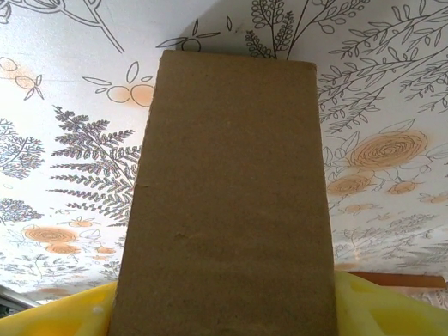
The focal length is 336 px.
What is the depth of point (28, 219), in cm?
23.9
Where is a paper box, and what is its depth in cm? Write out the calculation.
Pixel: (230, 221)
Edges: (131, 213), (328, 213)
Size in pixels = 328 - 131 = 197 px
Physical size ~ 5.1 cm
Depth = focal length * physical size / size in pixels = 336 * 5.1 / 197 = 8.7 cm
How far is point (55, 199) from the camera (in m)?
0.21
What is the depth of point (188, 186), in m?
0.09
